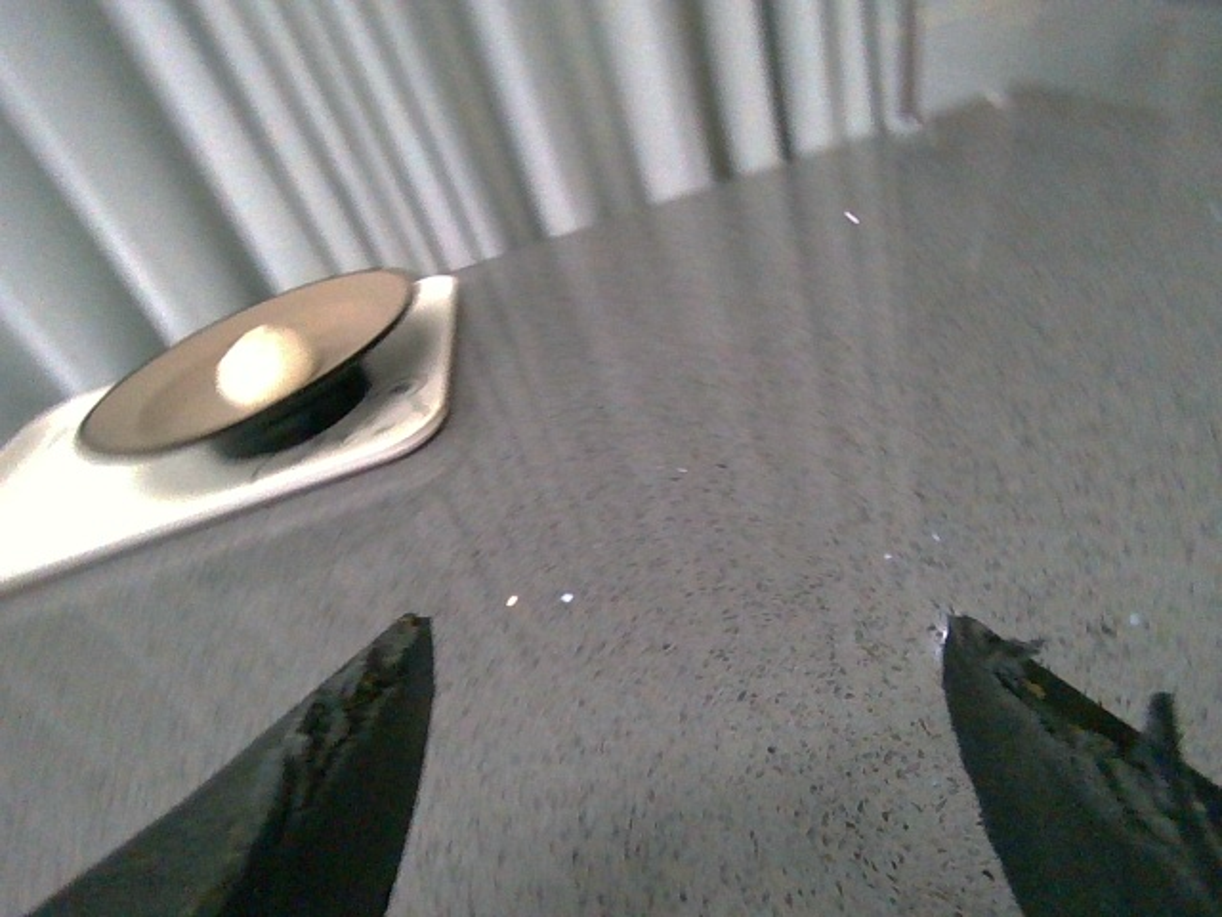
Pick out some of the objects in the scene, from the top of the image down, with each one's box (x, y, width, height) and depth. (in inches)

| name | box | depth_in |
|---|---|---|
| brown bowl | [78, 269, 334, 188] | 19.4 |
| white tray | [0, 277, 456, 317] | 19.8 |
| cream round object | [216, 325, 101, 84] | 17.9 |

